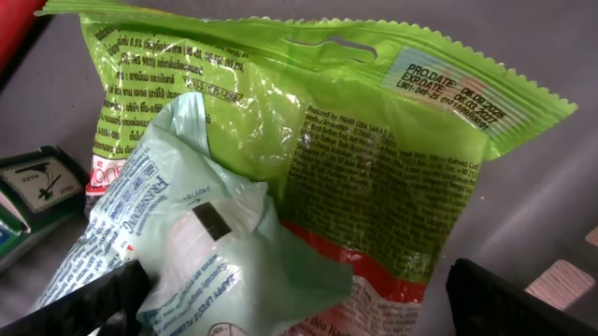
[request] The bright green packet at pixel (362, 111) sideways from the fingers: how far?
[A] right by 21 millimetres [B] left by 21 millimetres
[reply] A
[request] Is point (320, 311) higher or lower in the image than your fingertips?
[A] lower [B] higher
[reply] A
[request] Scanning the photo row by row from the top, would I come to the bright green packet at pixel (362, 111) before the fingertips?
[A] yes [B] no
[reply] A
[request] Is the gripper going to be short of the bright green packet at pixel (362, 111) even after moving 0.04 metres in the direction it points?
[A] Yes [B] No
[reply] B
